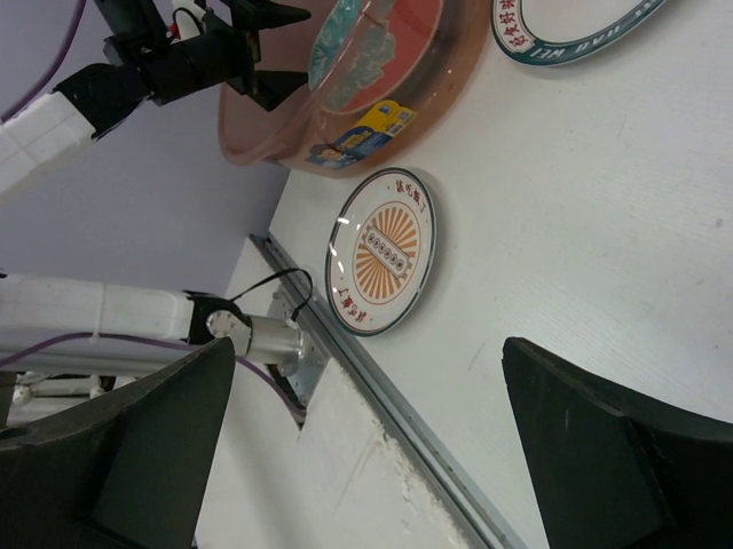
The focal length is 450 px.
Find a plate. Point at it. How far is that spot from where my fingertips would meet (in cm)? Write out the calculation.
Where the fingertips would meet: at (366, 348), depth ~ 14.9 cm
Plate: at (380, 254), depth ~ 53.6 cm
Forward = object depth - fingertip depth = 53.6 - 14.9 = 38.7 cm
Right of the fingertips ~ 1.2 cm
Down from the fingertips ~ -5.1 cm
Total distance = sqrt(forward**2 + right**2 + down**2) = sqrt(38.7**2 + 1.2**2 + (-5.1)**2) = 39.1 cm
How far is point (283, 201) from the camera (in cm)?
79.6
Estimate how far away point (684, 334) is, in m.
0.280
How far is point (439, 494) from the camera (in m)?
0.407
